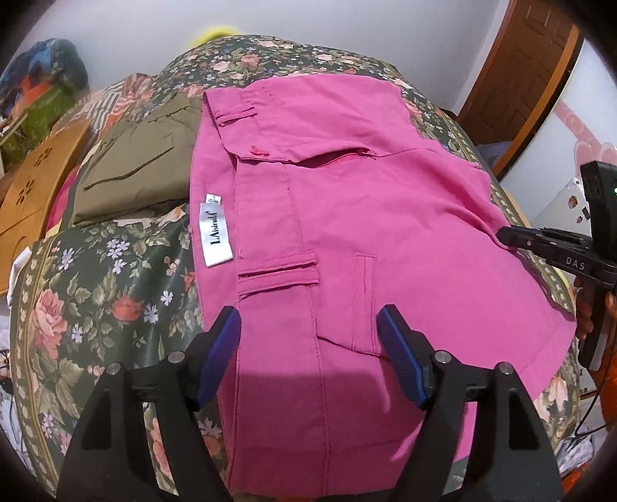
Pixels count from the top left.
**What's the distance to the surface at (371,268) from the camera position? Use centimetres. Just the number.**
14.0

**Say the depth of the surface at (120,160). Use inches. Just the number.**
7.3

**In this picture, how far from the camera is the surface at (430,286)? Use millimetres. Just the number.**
134

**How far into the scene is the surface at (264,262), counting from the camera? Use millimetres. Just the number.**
137

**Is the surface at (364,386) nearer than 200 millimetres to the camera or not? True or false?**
True

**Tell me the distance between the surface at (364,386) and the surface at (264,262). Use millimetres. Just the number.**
88

